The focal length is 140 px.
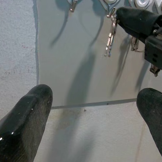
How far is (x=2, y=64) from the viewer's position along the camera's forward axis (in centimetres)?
21.1

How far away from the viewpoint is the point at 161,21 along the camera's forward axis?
148mm

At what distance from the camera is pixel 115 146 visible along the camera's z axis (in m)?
0.354

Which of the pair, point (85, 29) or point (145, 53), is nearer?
point (145, 53)

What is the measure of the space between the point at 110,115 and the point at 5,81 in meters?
0.221

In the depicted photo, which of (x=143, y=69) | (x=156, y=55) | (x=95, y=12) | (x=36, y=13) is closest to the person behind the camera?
(x=156, y=55)

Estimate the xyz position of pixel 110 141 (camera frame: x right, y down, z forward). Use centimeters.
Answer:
(7.4, 15.1, 34.2)

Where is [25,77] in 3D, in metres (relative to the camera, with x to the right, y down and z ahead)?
(-0.090, -0.005, 0.227)

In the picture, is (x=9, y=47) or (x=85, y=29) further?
(x=85, y=29)

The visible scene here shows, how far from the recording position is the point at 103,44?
0.814ft

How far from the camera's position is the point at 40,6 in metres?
0.199

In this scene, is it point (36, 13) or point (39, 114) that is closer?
point (39, 114)

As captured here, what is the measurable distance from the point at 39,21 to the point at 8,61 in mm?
76

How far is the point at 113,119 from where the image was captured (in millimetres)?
320

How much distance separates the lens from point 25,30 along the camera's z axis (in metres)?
0.205

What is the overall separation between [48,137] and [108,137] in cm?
14.7

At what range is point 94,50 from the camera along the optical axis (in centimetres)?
24.7

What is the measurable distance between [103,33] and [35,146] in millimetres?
214

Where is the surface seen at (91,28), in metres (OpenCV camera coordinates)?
(0.017, -0.089, 0.231)

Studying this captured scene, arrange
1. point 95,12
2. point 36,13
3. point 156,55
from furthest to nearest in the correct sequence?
point 95,12 > point 36,13 > point 156,55

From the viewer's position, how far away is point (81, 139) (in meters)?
0.309

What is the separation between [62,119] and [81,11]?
7.84 inches
